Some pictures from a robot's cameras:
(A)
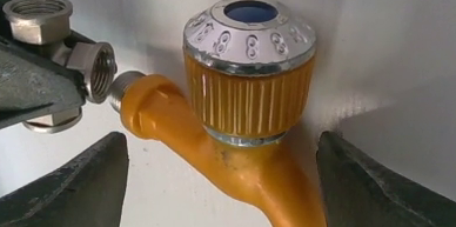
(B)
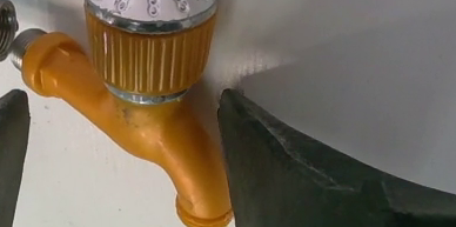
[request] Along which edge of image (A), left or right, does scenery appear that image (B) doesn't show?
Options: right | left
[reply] left
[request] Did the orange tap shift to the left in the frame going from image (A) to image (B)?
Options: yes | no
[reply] yes
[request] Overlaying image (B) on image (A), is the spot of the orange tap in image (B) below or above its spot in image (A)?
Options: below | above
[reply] above
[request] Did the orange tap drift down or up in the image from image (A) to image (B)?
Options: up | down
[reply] up
